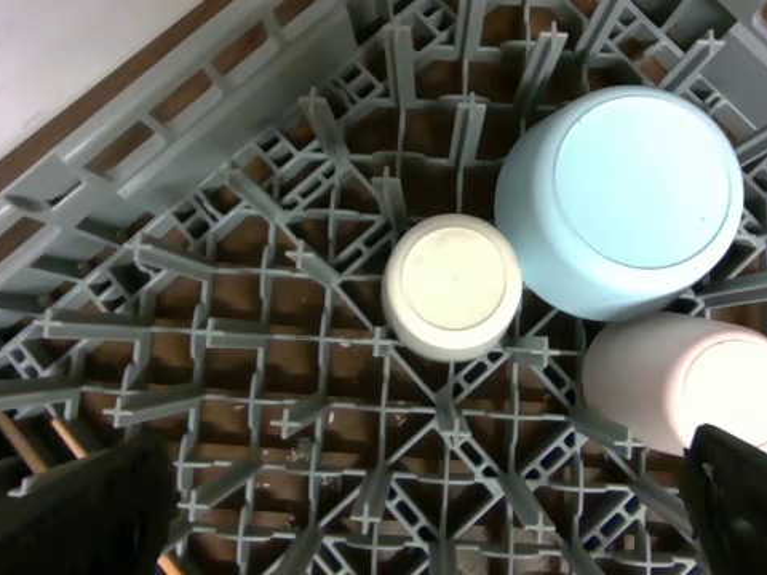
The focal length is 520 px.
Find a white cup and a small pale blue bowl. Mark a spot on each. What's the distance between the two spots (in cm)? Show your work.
White cup: pixel (684, 372), depth ~ 22.0 cm
Small pale blue bowl: pixel (620, 178), depth ~ 23.2 cm
Offset across the image ~ 8.8 cm
Depth offset = 23.2 - 22.0 = 1.2 cm
Distance = sqrt(offset across the image**2 + depth offset**2) = sqrt(8.8**2 + 1.2**2) = 8.9 cm
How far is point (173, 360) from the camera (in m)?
0.324
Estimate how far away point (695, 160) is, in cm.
23.3
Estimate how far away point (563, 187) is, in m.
0.231
